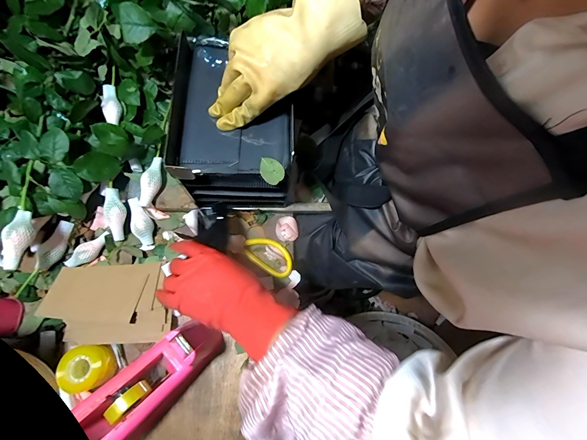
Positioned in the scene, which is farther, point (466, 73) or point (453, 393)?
point (453, 393)

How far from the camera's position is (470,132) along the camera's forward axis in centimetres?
16.9

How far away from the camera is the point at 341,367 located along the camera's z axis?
0.754ft

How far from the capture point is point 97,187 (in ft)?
1.58

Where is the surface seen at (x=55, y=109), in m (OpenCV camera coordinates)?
(-0.379, -0.175, 0.459)

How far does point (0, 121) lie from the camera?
0.45m

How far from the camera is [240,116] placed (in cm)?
36.9

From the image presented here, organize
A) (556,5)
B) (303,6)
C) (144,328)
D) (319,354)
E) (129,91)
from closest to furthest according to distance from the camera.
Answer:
1. (556,5)
2. (319,354)
3. (303,6)
4. (144,328)
5. (129,91)

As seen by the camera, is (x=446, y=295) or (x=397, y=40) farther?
(x=446, y=295)

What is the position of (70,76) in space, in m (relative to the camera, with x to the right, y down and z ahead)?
(-0.343, -0.221, 0.443)

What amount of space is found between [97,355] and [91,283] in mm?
111

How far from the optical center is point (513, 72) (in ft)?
0.47

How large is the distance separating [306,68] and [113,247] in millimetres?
402

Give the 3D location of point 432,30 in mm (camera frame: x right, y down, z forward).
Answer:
(81, -110, 167)

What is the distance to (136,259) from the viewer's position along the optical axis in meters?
0.48

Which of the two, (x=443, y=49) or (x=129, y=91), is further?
(x=129, y=91)

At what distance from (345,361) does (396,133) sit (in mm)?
183

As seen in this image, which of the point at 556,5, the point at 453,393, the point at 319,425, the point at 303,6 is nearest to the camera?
the point at 556,5

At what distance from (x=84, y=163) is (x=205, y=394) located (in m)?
0.40

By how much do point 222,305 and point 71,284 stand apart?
0.31 meters

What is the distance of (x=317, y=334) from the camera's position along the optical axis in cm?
26.0

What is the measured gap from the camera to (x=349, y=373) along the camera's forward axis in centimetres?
22.5

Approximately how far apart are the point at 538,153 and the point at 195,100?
387 mm
